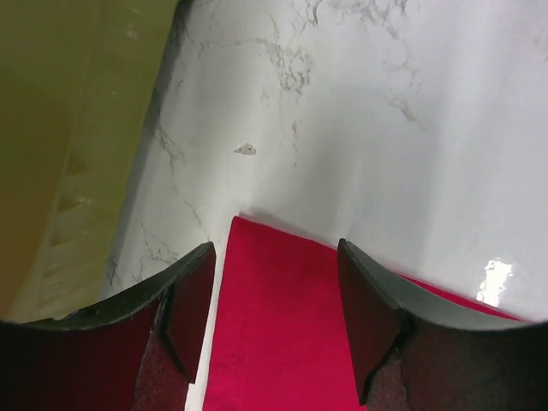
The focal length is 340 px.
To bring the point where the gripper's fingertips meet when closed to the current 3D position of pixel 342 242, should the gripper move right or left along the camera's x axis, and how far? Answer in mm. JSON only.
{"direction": "right", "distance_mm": 29}

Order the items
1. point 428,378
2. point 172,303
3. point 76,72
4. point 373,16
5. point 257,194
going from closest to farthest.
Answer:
point 428,378, point 172,303, point 76,72, point 373,16, point 257,194

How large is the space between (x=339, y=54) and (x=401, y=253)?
0.299 feet

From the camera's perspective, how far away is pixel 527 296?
0.133 metres

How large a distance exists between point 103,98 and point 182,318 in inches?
3.59

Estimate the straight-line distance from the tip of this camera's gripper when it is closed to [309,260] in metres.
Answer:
0.023

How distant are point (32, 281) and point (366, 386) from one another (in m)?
0.136

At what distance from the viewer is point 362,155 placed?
0.148 metres

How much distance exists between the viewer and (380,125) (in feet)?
0.470

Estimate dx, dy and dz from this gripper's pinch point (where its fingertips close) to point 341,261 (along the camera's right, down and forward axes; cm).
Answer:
(2.9, 0.5, -0.4)

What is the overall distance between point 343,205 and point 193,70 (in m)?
0.102

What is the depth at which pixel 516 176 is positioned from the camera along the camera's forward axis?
128mm

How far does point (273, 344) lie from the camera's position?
0.582 feet

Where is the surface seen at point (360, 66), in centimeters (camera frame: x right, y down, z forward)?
(3.5, -6.0, 14.3)

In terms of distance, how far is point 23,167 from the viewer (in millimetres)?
111

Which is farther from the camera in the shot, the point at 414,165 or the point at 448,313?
the point at 414,165

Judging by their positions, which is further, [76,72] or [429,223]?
[429,223]

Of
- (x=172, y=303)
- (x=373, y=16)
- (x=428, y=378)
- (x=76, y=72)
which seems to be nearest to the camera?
(x=428, y=378)

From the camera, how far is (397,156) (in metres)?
0.143

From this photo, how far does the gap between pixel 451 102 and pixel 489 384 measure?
0.375ft

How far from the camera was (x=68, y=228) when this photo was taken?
0.470 feet

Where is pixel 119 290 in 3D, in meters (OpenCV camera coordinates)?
(-0.102, 0.054, 0.214)

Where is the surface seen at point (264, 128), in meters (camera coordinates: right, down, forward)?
(-0.007, -0.038, 0.163)

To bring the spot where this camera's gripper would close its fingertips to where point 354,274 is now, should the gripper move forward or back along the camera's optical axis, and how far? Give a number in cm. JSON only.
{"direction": "back", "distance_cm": 3.2}

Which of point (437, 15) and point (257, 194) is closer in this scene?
point (437, 15)

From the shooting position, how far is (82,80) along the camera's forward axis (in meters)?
0.118
